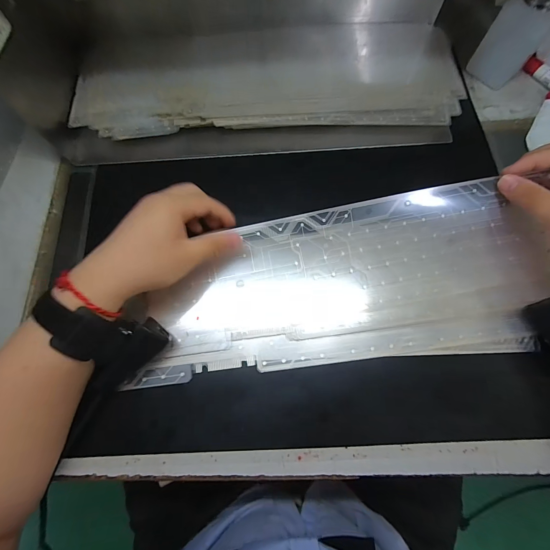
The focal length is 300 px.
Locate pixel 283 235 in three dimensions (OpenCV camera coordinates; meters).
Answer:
(0.009, -0.041, 0.308)

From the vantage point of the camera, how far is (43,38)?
1.113 ft

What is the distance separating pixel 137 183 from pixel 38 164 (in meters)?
0.134

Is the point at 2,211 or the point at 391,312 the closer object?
the point at 391,312

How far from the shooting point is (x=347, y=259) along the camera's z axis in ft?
1.006

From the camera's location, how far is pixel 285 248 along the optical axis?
0.309 meters

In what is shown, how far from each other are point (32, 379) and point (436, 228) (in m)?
0.375

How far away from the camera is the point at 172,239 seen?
0.257m

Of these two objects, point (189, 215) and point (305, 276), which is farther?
point (305, 276)

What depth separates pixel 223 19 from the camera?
0.363m

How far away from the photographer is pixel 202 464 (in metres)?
0.264

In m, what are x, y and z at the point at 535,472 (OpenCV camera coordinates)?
(0.225, 0.170, 0.255)

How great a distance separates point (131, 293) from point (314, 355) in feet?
0.571

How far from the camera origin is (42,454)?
9.12 inches

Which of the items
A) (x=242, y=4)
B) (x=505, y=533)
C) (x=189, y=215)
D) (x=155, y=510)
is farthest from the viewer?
(x=505, y=533)

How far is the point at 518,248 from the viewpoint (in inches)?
11.72

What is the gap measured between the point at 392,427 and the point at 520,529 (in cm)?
110.2

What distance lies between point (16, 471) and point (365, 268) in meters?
0.329

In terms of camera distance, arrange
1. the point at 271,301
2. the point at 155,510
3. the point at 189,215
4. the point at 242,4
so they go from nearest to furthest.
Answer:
1. the point at 189,215
2. the point at 271,301
3. the point at 242,4
4. the point at 155,510

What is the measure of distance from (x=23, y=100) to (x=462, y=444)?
1.791 ft

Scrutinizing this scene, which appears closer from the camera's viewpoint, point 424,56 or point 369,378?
point 369,378

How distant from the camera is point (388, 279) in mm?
303

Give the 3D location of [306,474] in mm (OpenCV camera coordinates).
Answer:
(27, 173, 258)
